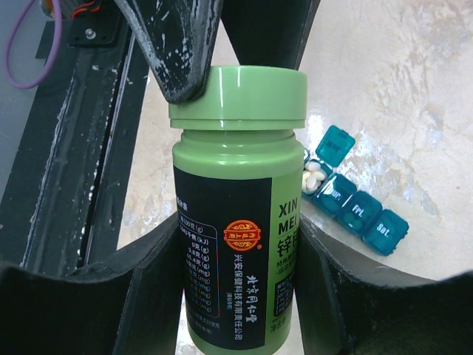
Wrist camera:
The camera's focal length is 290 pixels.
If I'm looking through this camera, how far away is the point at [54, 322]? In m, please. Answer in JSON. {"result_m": 0.046}
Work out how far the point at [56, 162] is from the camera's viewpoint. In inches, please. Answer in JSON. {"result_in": 13.8}
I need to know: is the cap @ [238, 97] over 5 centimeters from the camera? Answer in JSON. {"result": true}
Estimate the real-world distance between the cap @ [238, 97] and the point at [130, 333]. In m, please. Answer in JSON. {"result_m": 0.067}
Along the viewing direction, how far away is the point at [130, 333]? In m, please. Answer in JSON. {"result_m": 0.068}
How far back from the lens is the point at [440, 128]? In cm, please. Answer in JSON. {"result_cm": 31.7}
